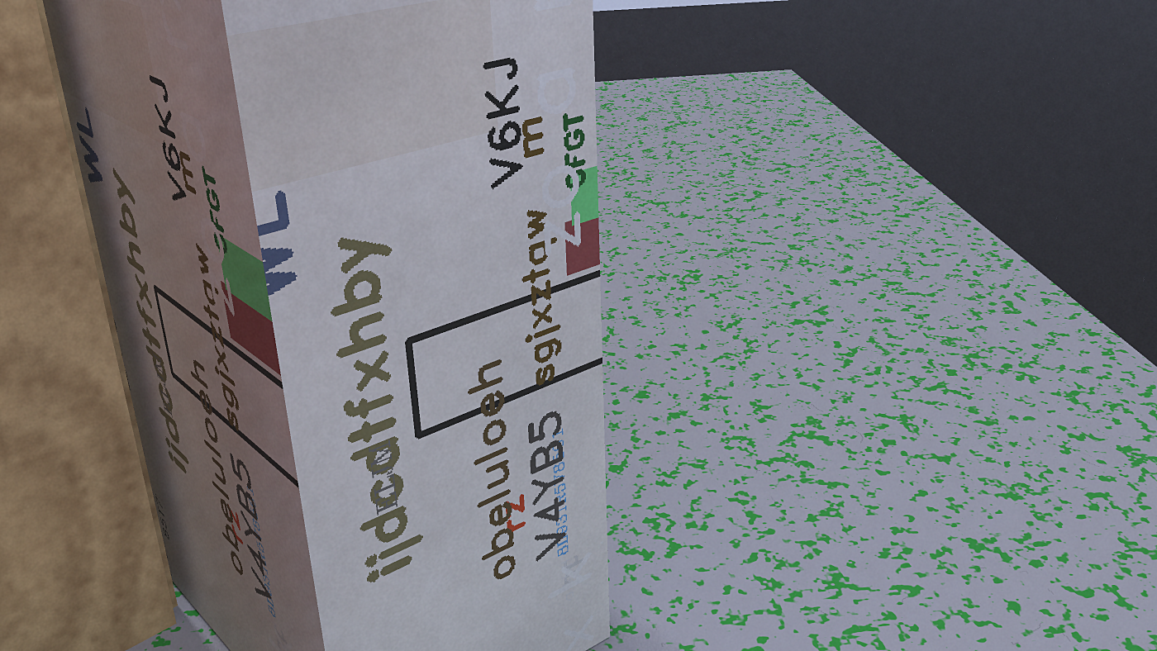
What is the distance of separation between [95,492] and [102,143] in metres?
0.07

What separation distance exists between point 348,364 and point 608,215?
1.065ft

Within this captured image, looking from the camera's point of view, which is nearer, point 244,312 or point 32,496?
point 244,312

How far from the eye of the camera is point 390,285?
0.20m

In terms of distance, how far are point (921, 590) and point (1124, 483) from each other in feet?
0.25

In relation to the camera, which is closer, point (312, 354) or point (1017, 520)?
point (312, 354)

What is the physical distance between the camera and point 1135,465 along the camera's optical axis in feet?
1.06

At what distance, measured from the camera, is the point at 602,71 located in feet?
12.52

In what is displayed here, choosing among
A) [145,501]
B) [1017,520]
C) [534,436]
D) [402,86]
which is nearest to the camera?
[402,86]

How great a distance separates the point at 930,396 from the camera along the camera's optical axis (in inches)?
14.17

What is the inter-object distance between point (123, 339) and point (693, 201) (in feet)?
1.02

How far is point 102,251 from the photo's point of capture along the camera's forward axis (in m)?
0.25

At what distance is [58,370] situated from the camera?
0.779 ft

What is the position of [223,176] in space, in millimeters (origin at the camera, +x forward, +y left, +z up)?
(183, 55, 23)

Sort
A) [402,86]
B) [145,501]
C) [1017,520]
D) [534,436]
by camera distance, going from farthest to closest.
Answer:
[1017,520] → [145,501] → [534,436] → [402,86]

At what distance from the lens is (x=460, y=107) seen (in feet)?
0.64

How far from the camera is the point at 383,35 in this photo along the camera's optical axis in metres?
0.18

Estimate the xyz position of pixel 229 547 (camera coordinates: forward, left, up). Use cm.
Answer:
(24.1, 7.1, -4.5)

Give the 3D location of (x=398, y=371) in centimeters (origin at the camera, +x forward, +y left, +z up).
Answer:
(20.4, 3.1, -0.8)

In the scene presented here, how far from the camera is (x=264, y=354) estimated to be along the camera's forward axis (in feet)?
0.63

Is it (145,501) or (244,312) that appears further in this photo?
(145,501)

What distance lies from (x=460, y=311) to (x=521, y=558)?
0.192 feet
